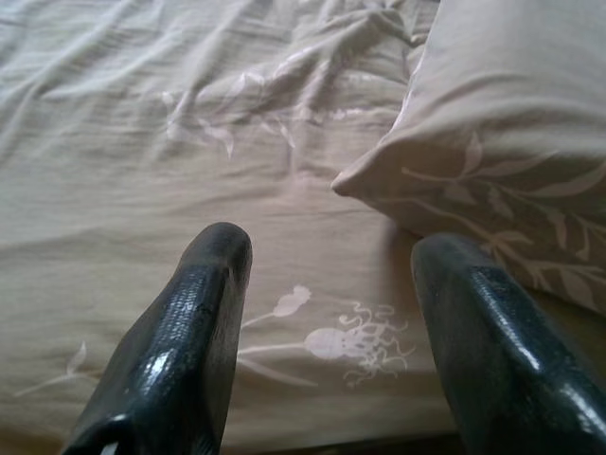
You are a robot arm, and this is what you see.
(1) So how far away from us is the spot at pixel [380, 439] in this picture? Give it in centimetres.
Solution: 27.4 cm or so.
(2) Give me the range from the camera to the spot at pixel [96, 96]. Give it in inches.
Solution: It's roughly 13.7 in from the lens.
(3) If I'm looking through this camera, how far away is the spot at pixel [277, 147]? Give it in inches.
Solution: About 13.5 in from the camera.
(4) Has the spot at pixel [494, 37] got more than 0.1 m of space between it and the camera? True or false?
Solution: true
